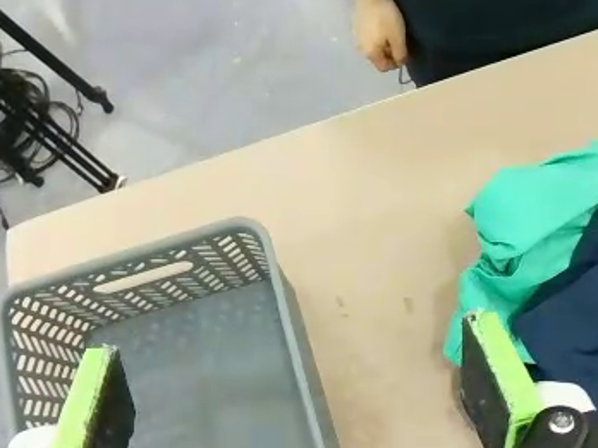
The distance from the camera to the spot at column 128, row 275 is 45.6 cm.
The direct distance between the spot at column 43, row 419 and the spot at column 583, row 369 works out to 39.7 cm.
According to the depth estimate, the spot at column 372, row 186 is 54.5 cm from the camera.
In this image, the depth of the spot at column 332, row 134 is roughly 57.0 cm.
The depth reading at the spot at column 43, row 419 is 44.3 cm.
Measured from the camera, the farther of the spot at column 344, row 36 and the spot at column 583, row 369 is the spot at column 344, row 36.
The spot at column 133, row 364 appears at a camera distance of 52.9 cm.
